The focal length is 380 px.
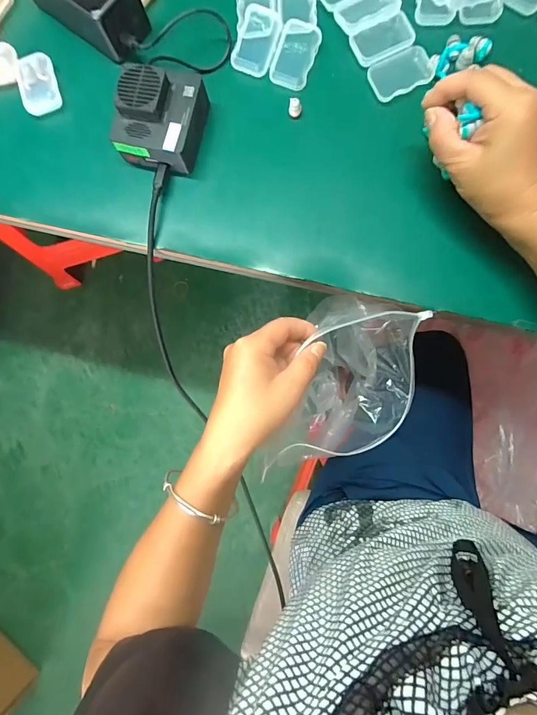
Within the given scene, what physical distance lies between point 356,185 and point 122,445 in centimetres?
99.1

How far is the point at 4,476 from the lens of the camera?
1125 mm

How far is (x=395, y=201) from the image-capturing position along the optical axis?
34.5 cm

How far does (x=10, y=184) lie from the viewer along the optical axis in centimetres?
38.8

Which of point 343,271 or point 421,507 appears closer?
point 343,271

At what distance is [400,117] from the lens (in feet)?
1.161

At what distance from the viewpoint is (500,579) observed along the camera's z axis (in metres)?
0.261

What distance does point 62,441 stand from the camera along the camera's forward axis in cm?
110.2

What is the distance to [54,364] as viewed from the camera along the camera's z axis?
111.7 centimetres

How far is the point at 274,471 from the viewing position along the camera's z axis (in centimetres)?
102.8

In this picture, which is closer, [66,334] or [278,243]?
[278,243]

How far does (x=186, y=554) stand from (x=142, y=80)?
0.396m

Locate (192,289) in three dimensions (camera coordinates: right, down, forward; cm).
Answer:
(-22.4, -20.1, 112.7)

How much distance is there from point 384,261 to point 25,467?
120.6 centimetres

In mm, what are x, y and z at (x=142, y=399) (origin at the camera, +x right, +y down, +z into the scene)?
(-370, 124, 1116)

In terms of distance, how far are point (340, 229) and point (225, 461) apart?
227mm

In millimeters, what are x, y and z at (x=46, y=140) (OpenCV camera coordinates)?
(-225, -220, 386)

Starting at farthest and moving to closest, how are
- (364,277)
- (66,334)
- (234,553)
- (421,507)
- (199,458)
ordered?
1. (66,334)
2. (234,553)
3. (421,507)
4. (364,277)
5. (199,458)

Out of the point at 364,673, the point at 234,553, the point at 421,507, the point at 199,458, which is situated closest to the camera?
the point at 364,673

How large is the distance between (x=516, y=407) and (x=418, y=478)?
23.1cm

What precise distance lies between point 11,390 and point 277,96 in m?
1.162

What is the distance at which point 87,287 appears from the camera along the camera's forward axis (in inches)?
44.69

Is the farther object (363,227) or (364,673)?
(363,227)
